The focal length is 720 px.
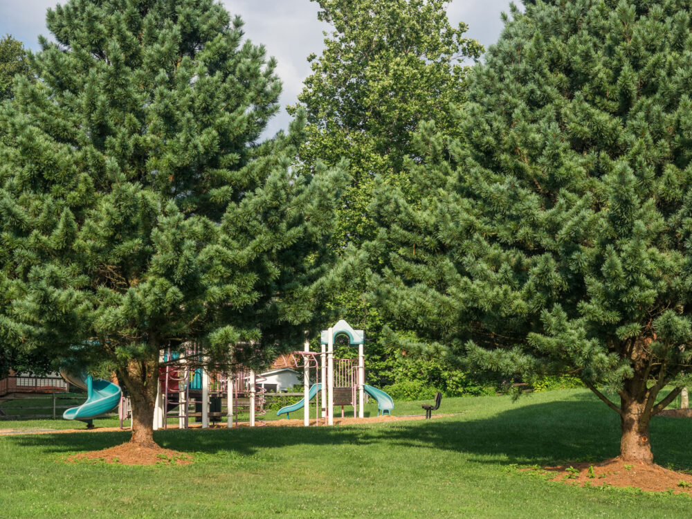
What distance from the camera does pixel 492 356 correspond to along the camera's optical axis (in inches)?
440

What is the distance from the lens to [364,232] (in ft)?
103

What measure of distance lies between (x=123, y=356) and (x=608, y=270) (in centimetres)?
739

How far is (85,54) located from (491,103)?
23.1 ft

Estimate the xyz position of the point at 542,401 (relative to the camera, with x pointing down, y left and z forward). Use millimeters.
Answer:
(4555, -6337, 23234)

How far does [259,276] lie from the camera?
39.3 feet

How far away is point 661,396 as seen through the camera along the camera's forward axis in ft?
73.0

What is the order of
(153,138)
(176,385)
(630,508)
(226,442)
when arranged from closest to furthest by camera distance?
(630,508), (153,138), (226,442), (176,385)

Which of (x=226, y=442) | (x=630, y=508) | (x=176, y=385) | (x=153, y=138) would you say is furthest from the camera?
(x=176, y=385)

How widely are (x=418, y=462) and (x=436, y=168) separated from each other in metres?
5.37

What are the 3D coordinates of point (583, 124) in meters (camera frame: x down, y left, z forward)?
(-2.16, -3.81, 11.59)

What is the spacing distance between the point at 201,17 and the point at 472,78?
5.18 m

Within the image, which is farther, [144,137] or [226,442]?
[226,442]

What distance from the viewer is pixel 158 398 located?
2036 centimetres

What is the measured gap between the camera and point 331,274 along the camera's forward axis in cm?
1259

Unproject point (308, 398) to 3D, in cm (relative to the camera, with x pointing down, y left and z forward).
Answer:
(416, 110, 2153)

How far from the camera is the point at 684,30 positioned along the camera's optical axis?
11.4 metres

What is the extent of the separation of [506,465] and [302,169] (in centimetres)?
1923

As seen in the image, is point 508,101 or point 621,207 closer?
point 621,207

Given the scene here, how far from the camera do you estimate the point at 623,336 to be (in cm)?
1025

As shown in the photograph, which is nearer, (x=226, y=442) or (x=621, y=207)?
(x=621, y=207)

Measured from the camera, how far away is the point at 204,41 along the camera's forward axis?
1384 cm

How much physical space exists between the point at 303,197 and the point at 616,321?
5295 mm
